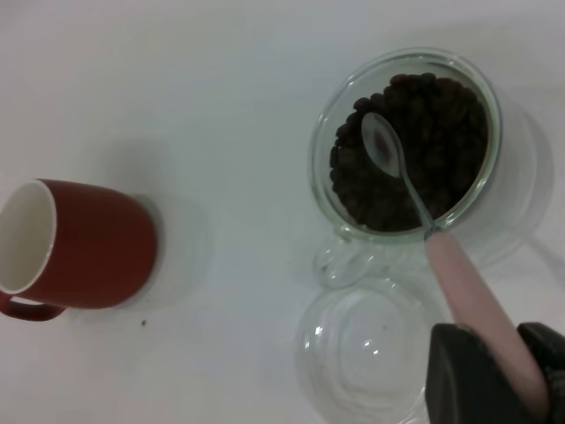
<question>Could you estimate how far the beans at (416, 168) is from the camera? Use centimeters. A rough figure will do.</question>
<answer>Estimated at 24 cm.</answer>
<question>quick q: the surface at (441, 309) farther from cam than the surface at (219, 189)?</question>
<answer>Nope.</answer>
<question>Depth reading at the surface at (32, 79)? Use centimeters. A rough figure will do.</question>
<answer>That's 57 cm.</answer>
